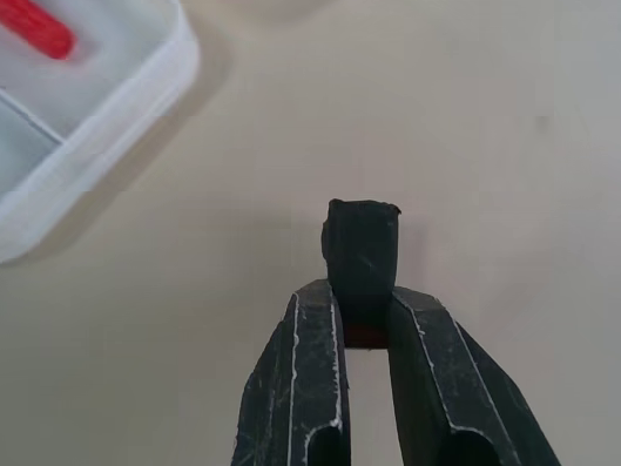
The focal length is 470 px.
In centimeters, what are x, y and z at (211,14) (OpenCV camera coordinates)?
(-2.8, -6.2, 13.4)

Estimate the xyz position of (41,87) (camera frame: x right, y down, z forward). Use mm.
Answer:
(-70, -38, 123)

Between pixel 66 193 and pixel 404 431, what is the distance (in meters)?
0.098

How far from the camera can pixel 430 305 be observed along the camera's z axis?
0.085 m

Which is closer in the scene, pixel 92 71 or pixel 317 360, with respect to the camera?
pixel 317 360

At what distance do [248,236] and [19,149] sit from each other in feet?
0.204

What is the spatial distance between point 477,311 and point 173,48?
107 mm

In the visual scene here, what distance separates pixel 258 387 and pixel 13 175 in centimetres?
9.3

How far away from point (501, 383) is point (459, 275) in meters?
0.060

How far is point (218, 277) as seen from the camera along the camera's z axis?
0.115 metres

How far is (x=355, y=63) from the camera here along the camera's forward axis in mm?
138

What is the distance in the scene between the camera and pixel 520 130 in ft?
0.447

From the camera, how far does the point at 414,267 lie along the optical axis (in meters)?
0.120

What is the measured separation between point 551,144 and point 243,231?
94 mm

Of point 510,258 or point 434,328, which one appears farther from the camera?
point 510,258

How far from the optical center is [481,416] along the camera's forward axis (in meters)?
0.059

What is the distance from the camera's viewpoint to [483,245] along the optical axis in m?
0.124

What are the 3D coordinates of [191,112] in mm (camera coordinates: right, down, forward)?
(-32, -33, 128)

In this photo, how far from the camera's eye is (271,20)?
136 mm

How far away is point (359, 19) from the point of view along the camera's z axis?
14.2 cm

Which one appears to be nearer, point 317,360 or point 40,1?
point 317,360
